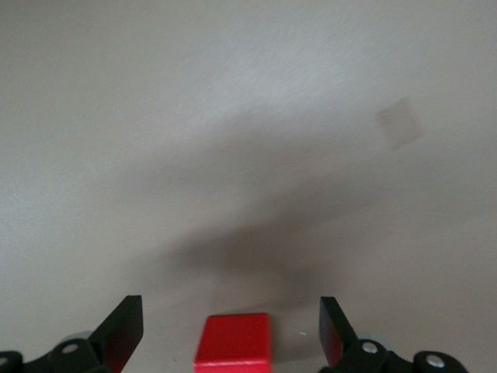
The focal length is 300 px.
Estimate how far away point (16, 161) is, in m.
0.220
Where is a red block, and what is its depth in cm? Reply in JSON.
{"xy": [235, 341], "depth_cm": 21.3}
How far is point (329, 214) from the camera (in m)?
0.220
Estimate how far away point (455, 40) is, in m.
0.193
